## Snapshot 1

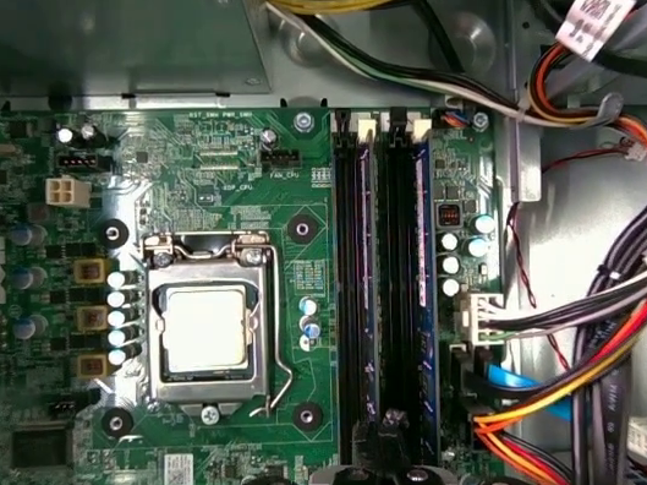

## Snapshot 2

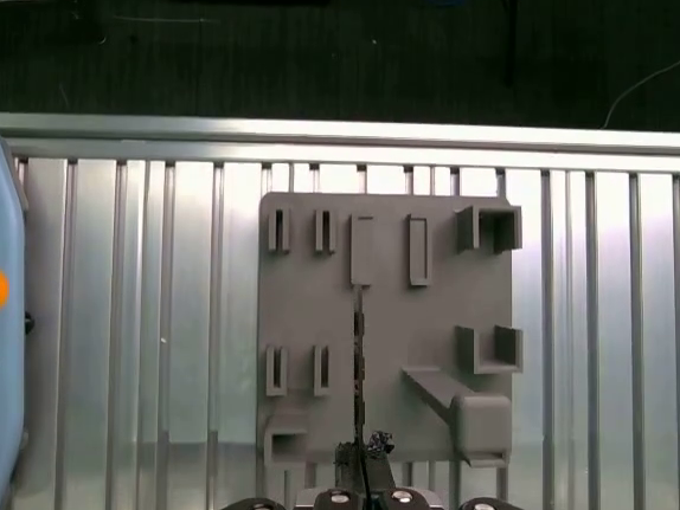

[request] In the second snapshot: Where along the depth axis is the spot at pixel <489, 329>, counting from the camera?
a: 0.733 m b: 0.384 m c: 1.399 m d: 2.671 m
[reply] b: 0.384 m
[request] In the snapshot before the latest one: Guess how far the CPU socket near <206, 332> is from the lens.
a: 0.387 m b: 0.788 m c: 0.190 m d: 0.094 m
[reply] c: 0.190 m
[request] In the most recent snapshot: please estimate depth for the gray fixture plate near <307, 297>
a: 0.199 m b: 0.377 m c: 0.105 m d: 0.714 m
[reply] b: 0.377 m
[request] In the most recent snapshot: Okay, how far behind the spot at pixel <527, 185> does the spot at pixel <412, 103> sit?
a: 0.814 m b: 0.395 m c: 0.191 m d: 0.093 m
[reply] a: 0.814 m
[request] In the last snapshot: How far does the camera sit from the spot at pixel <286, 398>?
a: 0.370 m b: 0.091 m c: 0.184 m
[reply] a: 0.370 m
